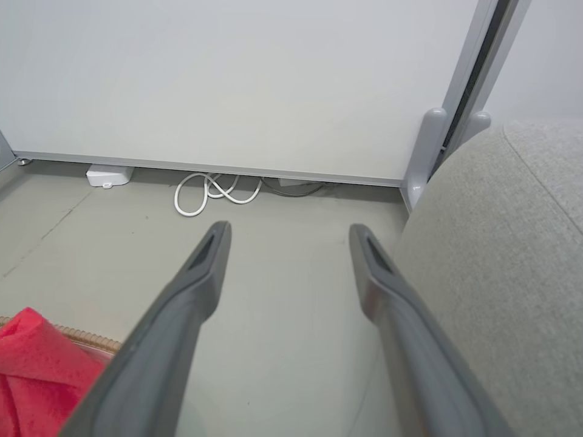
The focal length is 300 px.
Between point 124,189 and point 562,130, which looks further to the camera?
point 124,189

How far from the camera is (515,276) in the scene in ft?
0.608

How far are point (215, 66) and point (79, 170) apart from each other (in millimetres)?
518

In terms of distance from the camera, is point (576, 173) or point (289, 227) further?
point (289, 227)

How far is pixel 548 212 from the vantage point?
189 millimetres

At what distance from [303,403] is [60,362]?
0.959 ft

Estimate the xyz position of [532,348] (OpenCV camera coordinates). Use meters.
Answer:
(0.133, 0.072, 0.158)

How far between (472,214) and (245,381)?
0.362 metres

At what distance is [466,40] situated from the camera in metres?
0.462

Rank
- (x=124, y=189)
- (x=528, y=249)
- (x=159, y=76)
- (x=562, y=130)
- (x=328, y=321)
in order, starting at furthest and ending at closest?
(x=124, y=189)
(x=159, y=76)
(x=328, y=321)
(x=562, y=130)
(x=528, y=249)

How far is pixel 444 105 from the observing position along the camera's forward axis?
53.8 centimetres

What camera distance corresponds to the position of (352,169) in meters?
0.646

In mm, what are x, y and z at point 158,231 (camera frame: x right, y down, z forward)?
(-280, 28, 625)

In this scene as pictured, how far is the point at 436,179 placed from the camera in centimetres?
34.0

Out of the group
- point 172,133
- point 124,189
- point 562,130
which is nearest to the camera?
point 562,130

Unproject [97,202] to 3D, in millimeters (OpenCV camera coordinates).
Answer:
(-453, -38, 686)

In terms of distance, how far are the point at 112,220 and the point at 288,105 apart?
0.451m

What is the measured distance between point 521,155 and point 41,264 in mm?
744

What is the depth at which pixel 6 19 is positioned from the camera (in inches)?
19.48

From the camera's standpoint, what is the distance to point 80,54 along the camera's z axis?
1.736 ft

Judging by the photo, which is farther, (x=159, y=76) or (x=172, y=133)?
(x=172, y=133)

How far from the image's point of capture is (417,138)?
582 millimetres

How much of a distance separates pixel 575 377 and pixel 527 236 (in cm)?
8.8
